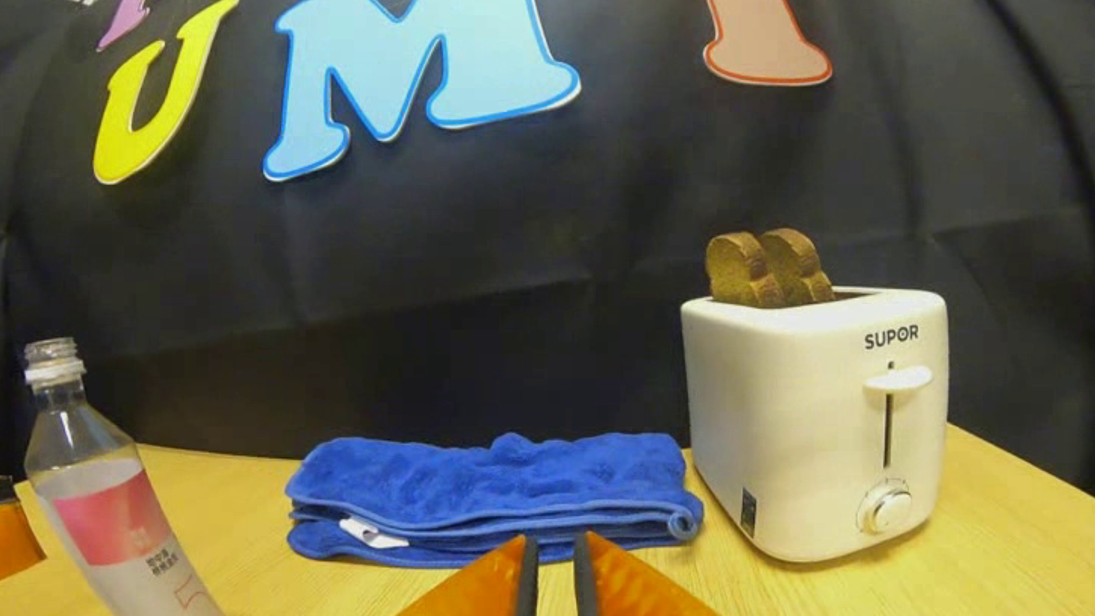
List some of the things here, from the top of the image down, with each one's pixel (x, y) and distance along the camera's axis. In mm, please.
toasted bread slice: [793, 259]; 284 mm
toasted bread slice: [737, 265]; 298 mm
white toaster: [820, 429]; 202 mm
blue towel: [451, 507]; 309 mm

